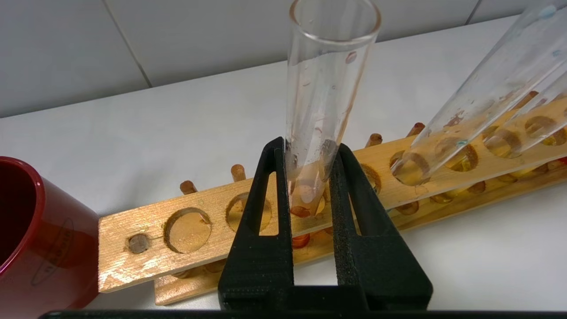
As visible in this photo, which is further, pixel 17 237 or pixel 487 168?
pixel 17 237

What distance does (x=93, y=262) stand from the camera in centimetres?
18.3

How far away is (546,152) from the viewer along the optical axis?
160mm

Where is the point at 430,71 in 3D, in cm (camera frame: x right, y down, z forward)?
(16.7, -9.6, 31.7)

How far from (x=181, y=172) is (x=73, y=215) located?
0.096 m

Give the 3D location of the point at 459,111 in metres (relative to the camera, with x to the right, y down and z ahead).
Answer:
(0.071, -0.018, 0.113)

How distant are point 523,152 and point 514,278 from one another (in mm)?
107

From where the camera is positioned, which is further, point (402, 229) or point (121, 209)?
point (121, 209)

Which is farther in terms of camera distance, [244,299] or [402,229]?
[402,229]

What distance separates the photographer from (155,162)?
0.260 meters

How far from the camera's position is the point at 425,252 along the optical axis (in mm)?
214

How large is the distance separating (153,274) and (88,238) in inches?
3.18

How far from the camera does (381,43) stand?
34.4 cm

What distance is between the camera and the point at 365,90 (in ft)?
0.998

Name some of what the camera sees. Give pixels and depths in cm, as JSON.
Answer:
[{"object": "wooden rack", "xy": [146, 230], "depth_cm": 13.5}]

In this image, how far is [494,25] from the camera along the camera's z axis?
0.360m

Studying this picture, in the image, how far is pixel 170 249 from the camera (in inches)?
5.18

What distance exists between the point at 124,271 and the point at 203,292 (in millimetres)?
82
